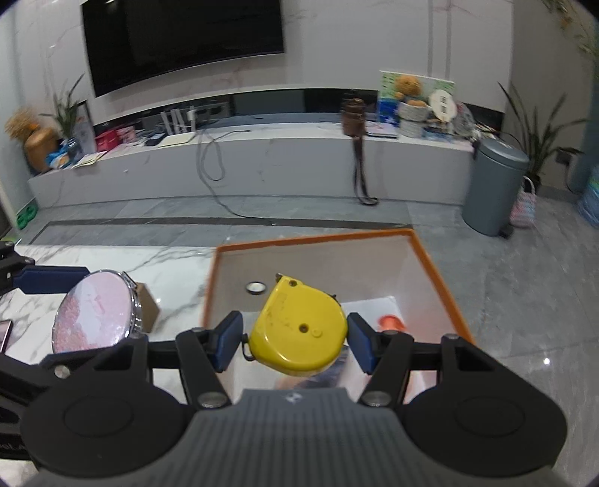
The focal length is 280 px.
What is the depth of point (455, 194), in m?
1.220
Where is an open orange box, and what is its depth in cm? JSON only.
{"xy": [315, 240], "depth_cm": 29.1}
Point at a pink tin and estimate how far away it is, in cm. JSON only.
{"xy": [96, 311], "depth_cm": 12.7}
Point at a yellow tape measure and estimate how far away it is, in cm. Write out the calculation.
Location: (300, 333)
Opposite edges: (260, 312), (340, 350)
Apparent size = √((340 − 260)² + (350 − 312)²) = 89 px
Actual size ≈ 4.3 cm
Distance = focal length × actual size / apparent size = 280 × 4.3 / 89 = 13.5 cm
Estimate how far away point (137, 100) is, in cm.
133.2
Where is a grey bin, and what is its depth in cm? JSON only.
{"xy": [494, 187], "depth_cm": 94.1}
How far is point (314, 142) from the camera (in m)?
1.177
